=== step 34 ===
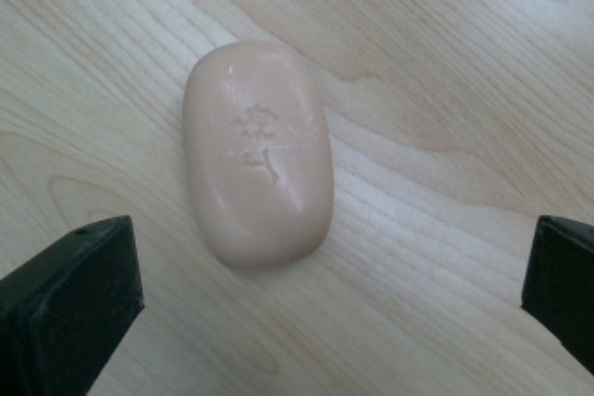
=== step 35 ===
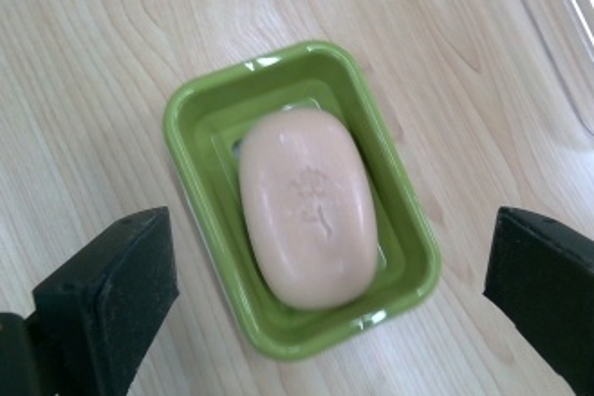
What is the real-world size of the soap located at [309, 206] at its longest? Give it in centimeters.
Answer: about 9.0 centimeters
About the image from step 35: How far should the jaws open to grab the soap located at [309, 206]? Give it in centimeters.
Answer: about 5.5 centimeters
